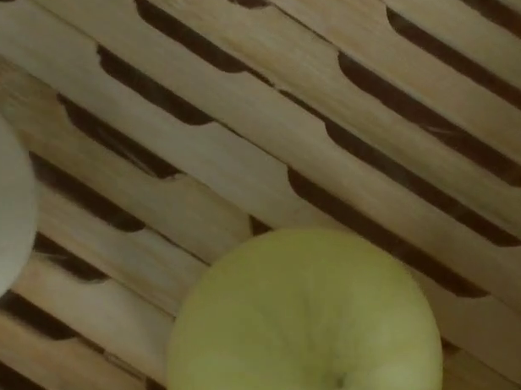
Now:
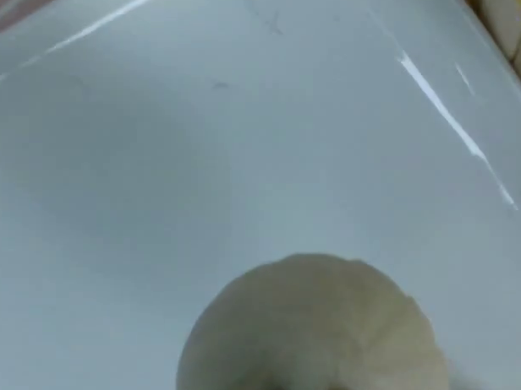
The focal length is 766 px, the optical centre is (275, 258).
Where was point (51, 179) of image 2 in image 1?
out of view
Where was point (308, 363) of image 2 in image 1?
moved
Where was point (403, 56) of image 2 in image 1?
out of view
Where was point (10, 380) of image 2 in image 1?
out of view
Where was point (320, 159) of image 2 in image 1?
out of view
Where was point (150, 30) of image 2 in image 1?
out of view
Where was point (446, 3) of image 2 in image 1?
out of view
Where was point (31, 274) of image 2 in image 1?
out of view
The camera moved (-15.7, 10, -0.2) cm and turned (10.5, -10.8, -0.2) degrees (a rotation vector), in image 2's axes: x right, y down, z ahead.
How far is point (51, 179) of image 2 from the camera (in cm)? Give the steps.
Same point in image 1: out of view, so can't triangulate
Estimated depth ≈ 24.6 cm
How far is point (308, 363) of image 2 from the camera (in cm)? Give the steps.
Same point in image 1: it moved, so can't triangulate
Estimated depth ≈ 11.8 cm
